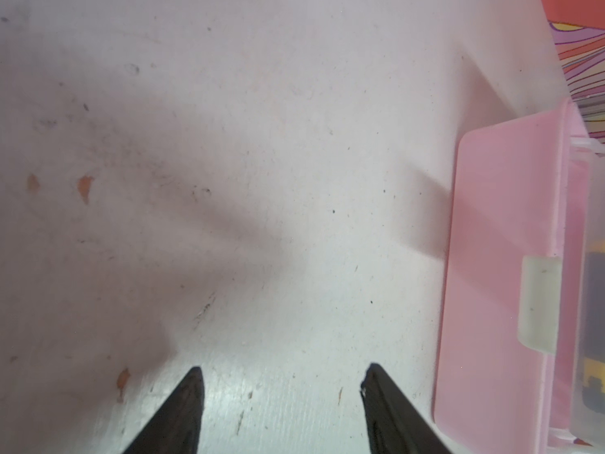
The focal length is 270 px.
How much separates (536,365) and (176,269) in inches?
9.30

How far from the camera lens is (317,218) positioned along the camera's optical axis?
15.0cm

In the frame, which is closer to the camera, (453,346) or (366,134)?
(366,134)

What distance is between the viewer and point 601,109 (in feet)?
2.159

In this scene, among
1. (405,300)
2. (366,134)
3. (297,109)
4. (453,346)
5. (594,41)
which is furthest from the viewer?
(594,41)

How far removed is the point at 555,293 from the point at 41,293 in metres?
0.229

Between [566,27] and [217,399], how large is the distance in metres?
0.743

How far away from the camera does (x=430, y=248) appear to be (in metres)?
0.234

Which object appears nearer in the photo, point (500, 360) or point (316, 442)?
point (316, 442)

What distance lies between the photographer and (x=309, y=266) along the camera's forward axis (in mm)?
147

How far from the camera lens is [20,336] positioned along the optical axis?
74mm

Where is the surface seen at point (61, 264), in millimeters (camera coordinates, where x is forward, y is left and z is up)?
(79, 75, -11)

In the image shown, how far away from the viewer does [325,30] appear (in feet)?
0.487

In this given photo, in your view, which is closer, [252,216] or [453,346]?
[252,216]

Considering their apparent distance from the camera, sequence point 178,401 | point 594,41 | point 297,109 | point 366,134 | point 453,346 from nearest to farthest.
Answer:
point 178,401, point 297,109, point 366,134, point 453,346, point 594,41

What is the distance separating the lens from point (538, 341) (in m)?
0.160

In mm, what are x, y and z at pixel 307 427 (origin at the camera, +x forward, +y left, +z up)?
(150, -2, -102)

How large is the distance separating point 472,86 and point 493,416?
26.6 centimetres

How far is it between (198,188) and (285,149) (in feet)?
0.157

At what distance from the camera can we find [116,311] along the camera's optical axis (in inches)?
3.52

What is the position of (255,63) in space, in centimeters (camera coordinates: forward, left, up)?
(12.1, 2.2, 6.8)

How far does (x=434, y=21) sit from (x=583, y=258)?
230mm

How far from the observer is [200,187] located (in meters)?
0.107
